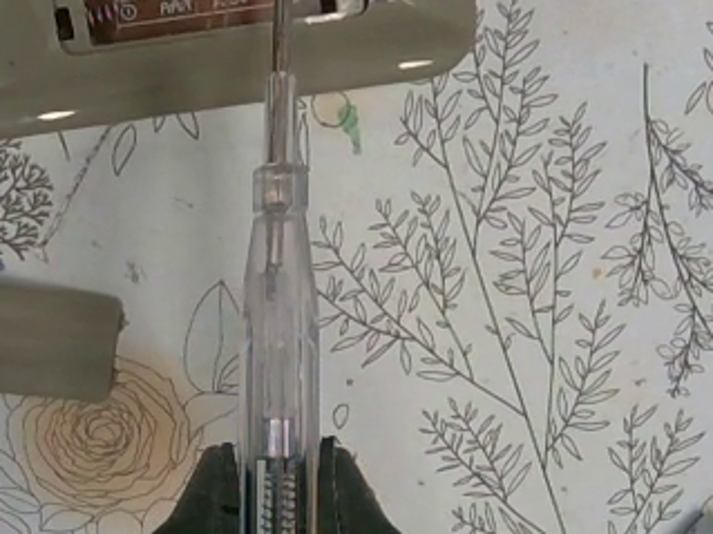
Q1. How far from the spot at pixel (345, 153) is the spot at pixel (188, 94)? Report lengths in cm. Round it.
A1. 4 cm

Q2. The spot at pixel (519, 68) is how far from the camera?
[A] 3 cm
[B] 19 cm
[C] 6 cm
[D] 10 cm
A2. [B] 19 cm

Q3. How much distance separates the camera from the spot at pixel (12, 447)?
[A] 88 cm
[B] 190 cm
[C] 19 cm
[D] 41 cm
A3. [C] 19 cm

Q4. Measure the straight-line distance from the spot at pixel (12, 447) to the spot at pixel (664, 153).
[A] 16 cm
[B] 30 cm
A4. [A] 16 cm

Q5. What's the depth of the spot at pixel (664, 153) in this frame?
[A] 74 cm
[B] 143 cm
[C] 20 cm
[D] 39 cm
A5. [C] 20 cm

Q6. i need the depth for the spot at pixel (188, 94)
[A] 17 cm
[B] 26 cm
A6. [A] 17 cm

